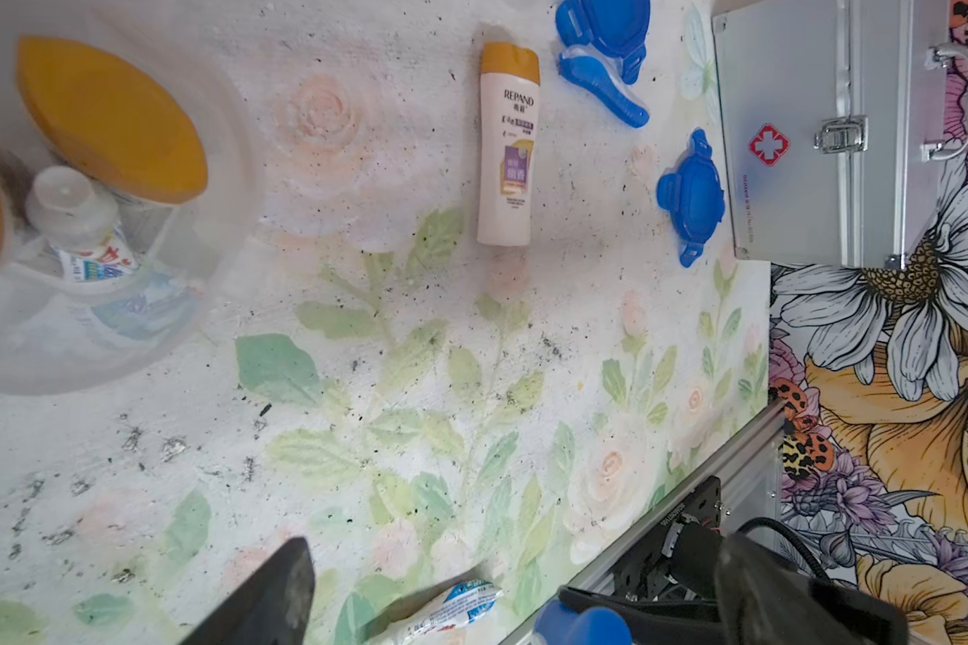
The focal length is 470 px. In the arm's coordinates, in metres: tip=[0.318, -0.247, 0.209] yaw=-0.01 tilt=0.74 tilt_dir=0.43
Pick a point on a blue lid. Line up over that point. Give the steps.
Blue lid: at (603, 17)
Spot straight below the gripper: (275, 347)
Gap right in the picture ≈ 0.252 m
Gap up in the picture ≈ 0.203 m
Picture right, in the arm's axes = (cos(yaw), sin(yaw)) = (cos(-0.01), sin(-0.01)) = (1.000, -0.010)
Picture up, in the arm's axes = (-sin(yaw), cos(yaw)) = (0.010, 1.000)
Move = gap right × picture right + gap up × picture up = 0.252 × (1.000, -0.010) + 0.203 × (0.010, 1.000) = (0.254, 0.200) m
Target = tip + move = (0.318, -0.247) + (0.254, 0.200) = (0.572, -0.047) m
Distance to move = √(0.254² + 0.200²) = 0.323 m
Lined up before the move (within 0.02 m)? 0.323 ≥ 0.02, so no
